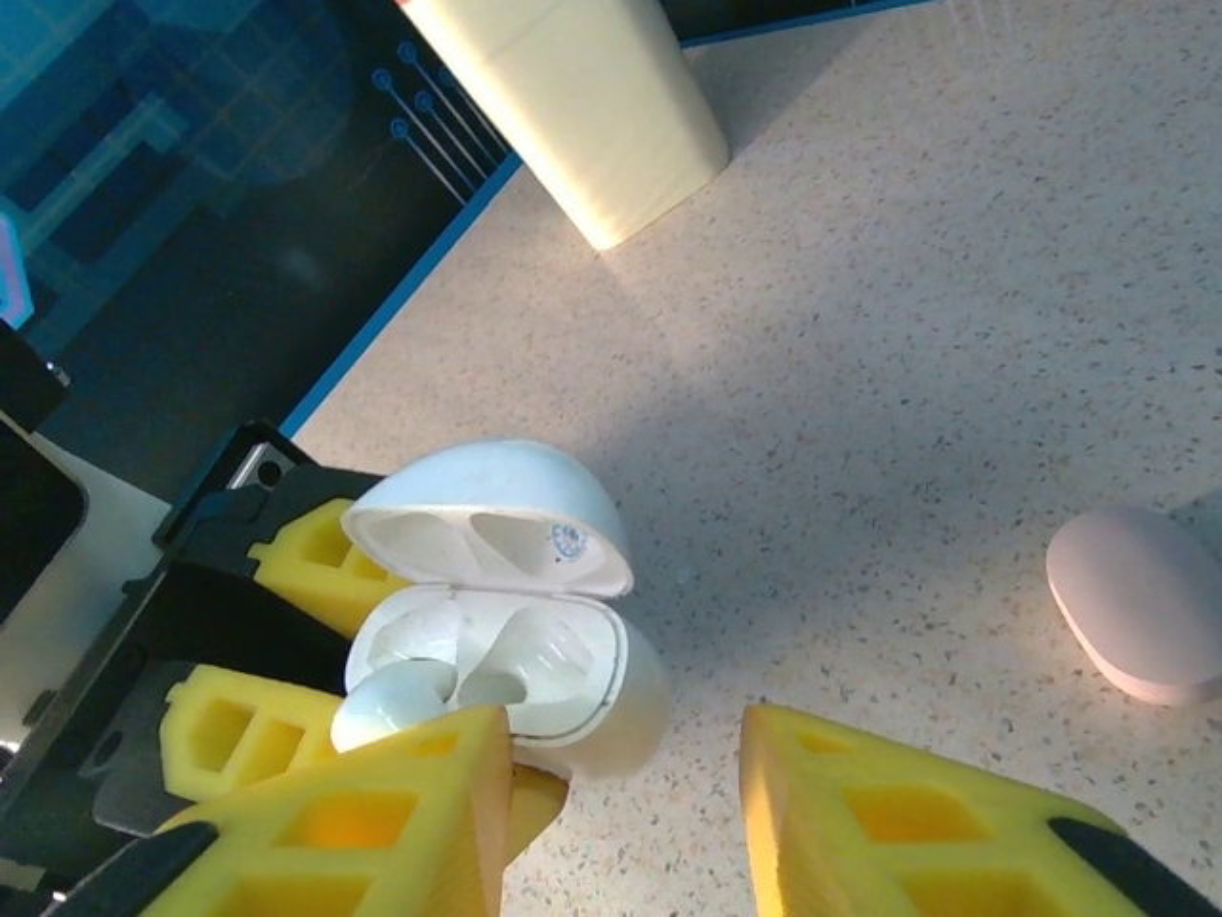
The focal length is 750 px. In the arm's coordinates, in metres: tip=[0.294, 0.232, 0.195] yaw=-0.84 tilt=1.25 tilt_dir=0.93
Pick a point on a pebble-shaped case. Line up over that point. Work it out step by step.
Pebble-shaped case: at (1148, 602)
Going straight down, the gripper lands at: (624, 744)
Offset right in the image ≈ 0.082 m
Offset up in the image ≈ 0.076 m
Image right, in the arm's axes = (cos(yaw), sin(yaw)) = (cos(-0.84), sin(-0.84)) = (0.667, -0.745)
Image up, in the arm's axes = (-sin(yaw), cos(yaw)) = (0.745, 0.667)
Move = offset right × image right + offset up × image up = 0.082 × (0.667, -0.745) + 0.076 × (0.745, 0.667) = (0.111, -0.010) m
Goal = tip + move = (0.294, 0.232) + (0.111, -0.010) = (0.405, 0.222) m
Distance to move = √(0.111² + (-0.010)²) = 0.111 m
Already lined up (within 0.02 m)? 0.111 ≥ 0.02, so no
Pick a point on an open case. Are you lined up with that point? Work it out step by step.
Open case: at (554, 669)
Going straight down, the gripper lands at: (624, 744)
Offset right in the image ≈ -0.005 m
Offset up in the image ≈ 0.008 m
Image right, in the arm's axes = (cos(yaw), sin(yaw)) = (cos(-0.84), sin(-0.84)) = (0.667, -0.745)
Image up, in the arm's axes = (-sin(yaw), cos(yaw)) = (0.745, 0.667)
Move = offset right × image right + offset up × image up = -0.005 × (0.667, -0.745) + 0.008 × (0.745, 0.667) = (0.003, 0.009) m
Goal = tip + move = (0.294, 0.232) + (0.003, 0.009) = (0.297, 0.241) m
Distance to move = √(0.003² + 0.009²) = 0.009 m
Lined up (within 0.02 m)? 0.009 < 0.02, so yes
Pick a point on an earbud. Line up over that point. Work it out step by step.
Earbud: at (392, 698)
Going straight down, the gripper lands at: (624, 744)
Offset right in the image ≈ -0.027 m
Offset up in the image ≈ 0.006 m
Image right, in the arm's axes = (cos(yaw), sin(yaw)) = (cos(-0.84), sin(-0.84)) = (0.667, -0.745)
Image up, in the arm's axes = (-sin(yaw), cos(yaw)) = (0.745, 0.667)
Move = offset right × image right + offset up × image up = -0.027 × (0.667, -0.745) + 0.006 × (0.745, 0.667) = (-0.014, 0.024) m
Goal = tip + move = (0.294, 0.232) + (-0.014, 0.024) = (0.280, 0.256) m
Distance to move = √((-0.014)² + 0.024²) = 0.028 m
Already lined up (within 0.02 m)? 0.028 ≥ 0.02, so no
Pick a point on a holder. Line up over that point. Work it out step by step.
Holder: at (573, 96)
Going straight down, the gripper lands at: (624, 744)
Offset right in the image ≈ -0.069 m
Offset up in the image ≈ 0.440 m
Image right, in the arm's axes = (cos(yaw), sin(yaw)) = (cos(-0.84), sin(-0.84)) = (0.667, -0.745)
Image up, in the arm's axes = (-sin(yaw), cos(yaw)) = (0.745, 0.667)
Move = offset right × image right + offset up × image up = -0.069 × (0.667, -0.745) + 0.440 × (0.745, 0.667) = (0.282, 0.345) m
Goal = tip + move = (0.294, 0.232) + (0.282, 0.345) = (0.576, 0.577) m
Distance to move = √(0.282² + 0.345²) = 0.446 m
Already lined up (within 0.02 m)? 0.446 ≥ 0.02, so no
